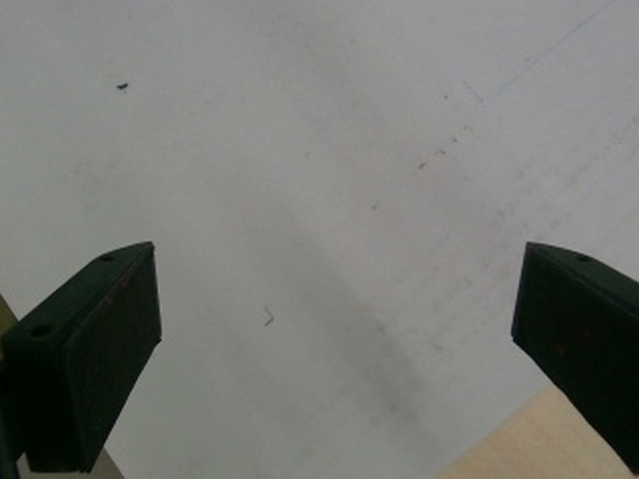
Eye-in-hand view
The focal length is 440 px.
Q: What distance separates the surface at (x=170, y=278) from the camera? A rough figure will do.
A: ~210 mm
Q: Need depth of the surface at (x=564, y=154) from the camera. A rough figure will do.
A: ~220 mm
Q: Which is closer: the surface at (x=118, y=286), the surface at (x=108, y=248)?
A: The surface at (x=118, y=286)
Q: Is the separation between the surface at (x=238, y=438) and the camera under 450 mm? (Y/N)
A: Y
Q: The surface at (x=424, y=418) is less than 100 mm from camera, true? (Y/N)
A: N
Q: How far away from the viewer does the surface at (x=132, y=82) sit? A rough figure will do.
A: ~222 mm
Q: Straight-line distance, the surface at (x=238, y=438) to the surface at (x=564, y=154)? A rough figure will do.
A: ~209 mm
